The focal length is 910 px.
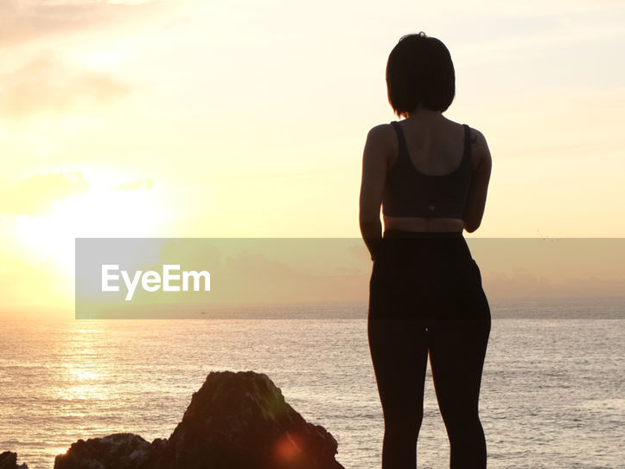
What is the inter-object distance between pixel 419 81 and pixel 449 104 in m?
0.27

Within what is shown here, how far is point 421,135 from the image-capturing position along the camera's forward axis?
20.4 feet

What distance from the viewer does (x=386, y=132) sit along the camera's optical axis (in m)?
6.16

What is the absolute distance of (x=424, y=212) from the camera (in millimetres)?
6236

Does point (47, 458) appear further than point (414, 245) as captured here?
Yes

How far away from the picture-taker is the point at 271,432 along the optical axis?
7.95 meters

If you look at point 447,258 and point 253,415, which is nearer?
point 447,258

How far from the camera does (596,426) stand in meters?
79.0

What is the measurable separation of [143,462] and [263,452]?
4.25 ft

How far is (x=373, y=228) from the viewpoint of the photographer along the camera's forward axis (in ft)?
20.3

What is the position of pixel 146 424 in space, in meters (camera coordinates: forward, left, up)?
(76.38, 14.13, -16.18)

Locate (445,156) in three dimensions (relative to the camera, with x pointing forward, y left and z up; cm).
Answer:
(626, -89, 52)

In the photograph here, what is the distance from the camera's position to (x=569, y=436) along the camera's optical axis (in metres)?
72.8

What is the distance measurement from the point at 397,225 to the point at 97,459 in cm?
410

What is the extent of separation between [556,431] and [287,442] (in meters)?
71.5

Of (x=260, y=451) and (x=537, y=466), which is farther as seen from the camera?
(x=537, y=466)

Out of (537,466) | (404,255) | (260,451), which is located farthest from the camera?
(537,466)

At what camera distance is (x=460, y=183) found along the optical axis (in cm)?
628

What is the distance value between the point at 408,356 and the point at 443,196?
111cm

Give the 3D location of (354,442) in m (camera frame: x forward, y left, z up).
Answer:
(65.61, -3.05, -15.00)

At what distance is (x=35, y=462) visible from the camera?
59.5 metres

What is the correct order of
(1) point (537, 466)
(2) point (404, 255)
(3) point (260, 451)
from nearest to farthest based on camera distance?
(2) point (404, 255), (3) point (260, 451), (1) point (537, 466)

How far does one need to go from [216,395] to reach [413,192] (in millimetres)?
2973
